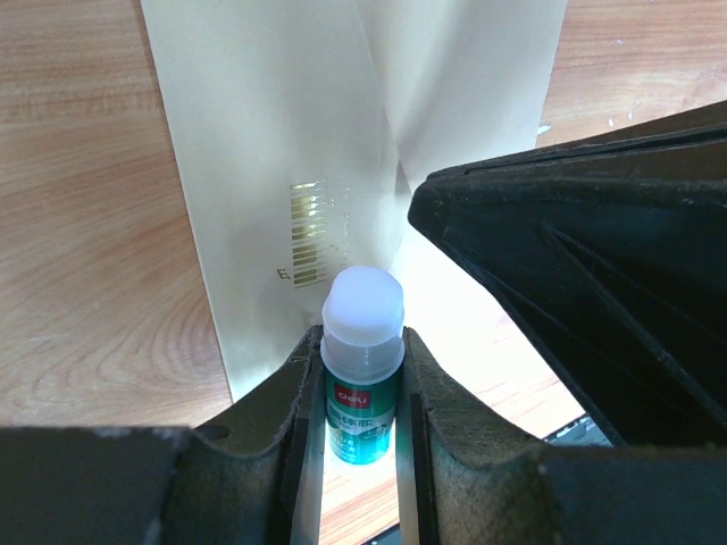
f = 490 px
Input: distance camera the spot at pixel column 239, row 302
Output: approx. 13.0 centimetres
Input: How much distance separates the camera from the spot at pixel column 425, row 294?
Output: approx. 17.0 centimetres
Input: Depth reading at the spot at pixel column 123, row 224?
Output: approx. 10.4 centimetres
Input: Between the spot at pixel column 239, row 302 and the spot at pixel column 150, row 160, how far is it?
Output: approx. 4.4 centimetres
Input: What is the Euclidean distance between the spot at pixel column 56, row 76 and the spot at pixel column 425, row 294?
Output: approx. 12.1 centimetres
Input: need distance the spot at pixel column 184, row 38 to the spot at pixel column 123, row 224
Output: approx. 4.0 centimetres
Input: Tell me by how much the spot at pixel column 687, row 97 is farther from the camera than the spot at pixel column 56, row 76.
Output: approx. 11.1 centimetres
